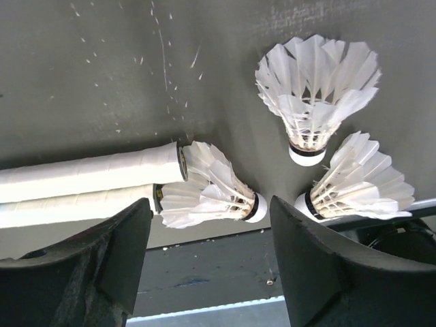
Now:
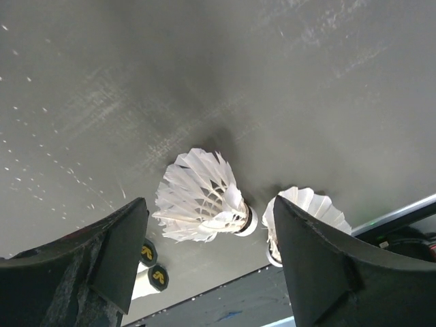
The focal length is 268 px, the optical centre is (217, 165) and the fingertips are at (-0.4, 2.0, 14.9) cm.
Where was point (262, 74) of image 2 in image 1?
out of view
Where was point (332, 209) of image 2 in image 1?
[390, 171]
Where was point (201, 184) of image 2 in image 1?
[293, 87]
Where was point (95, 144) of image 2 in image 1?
out of view
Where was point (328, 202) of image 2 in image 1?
[388, 163]
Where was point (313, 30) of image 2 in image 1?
out of view
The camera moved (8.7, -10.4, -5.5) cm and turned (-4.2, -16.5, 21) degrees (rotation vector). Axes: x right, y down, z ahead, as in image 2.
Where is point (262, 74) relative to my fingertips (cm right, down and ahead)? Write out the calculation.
Match in image 1: out of view, so can't triangulate
Estimated depth ≈ 16.2 cm
Right of the camera = (x - centre x) × depth / focal length = (262 - 217) × 16.2 / 268 = 2.7 cm
Down from the camera = (y - centre y) × depth / focal length = (74 - 165) × 16.2 / 268 = -5.5 cm
From the fingertips = (right, down, depth) - fingertips = (2.7, -5.5, 16.2) - (-0.4, 2.0, 14.9) = (3.1, -7.5, 1.3) cm
Between the fingers? no
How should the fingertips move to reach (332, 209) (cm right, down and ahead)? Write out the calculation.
Match in image 1: (390, 171)
Lens distortion: small
Without the rotation = (390, 171) rotated by (4.2, 16.5, -21) degrees = (513, 53)
Parallax in x = 513 - 332 = 181 px
Pixels from centre = 513 - 217 = 296 px
Depth = (focal length × move right - pixels from centre × move ahead) / parallax = (268 × 8.7 - 296 × (-5.5)) / 181 = (2331.6 - (-1628)) / 181 = 3959.6 / 181 = 21.9 cm
Right of the camera = (x - centre x) × depth / focal length = (332 - 217) × 21.9 / 268 = 9.4 cm
Down from the camera = (y - centre y) × depth / focal length = (209 - 165) × 21.9 / 268 = 3.6 cm
From the fingertips = (right, down, depth) - fingertips = (9.4, 3.6, 21.9) - (-0.4, 2.0, 14.9) = (9.8, 1.6, 7.0) cm
Between the fingers? no
